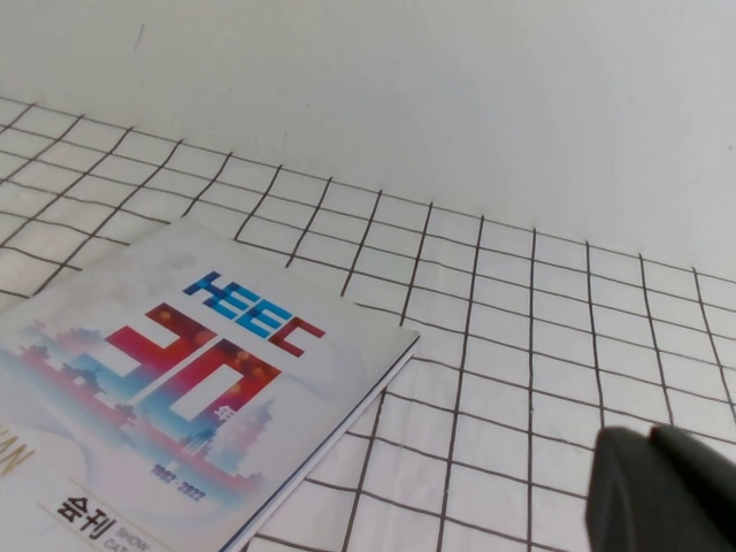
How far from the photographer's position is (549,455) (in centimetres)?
42.4

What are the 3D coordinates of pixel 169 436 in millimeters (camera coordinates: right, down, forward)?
(-105, 78, 373)

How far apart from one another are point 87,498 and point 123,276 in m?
0.175

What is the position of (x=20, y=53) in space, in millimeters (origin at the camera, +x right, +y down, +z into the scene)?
(-305, -209, 619)

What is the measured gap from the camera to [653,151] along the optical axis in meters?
0.560

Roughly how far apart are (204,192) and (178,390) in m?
0.227

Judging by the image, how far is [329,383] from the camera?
425mm

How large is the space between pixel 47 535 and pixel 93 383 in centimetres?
9.5

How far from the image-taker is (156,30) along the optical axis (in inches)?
22.77

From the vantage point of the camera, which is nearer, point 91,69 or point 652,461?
point 652,461

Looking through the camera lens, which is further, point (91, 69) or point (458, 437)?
point (91, 69)

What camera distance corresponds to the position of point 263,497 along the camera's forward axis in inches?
13.97

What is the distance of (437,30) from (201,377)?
0.315m

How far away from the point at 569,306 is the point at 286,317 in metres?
0.227

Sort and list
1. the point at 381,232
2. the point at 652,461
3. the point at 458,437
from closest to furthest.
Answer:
the point at 652,461, the point at 458,437, the point at 381,232

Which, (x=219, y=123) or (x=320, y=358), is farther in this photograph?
(x=219, y=123)

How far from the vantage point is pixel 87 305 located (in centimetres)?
44.3

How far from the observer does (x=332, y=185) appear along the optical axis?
24.43 inches

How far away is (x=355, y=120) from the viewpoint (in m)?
0.592

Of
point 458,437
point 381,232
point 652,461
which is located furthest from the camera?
point 381,232

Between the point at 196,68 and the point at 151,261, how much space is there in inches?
7.72

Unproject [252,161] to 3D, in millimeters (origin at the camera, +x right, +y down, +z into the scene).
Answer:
(-102, -117, 629)

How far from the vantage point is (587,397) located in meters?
0.471
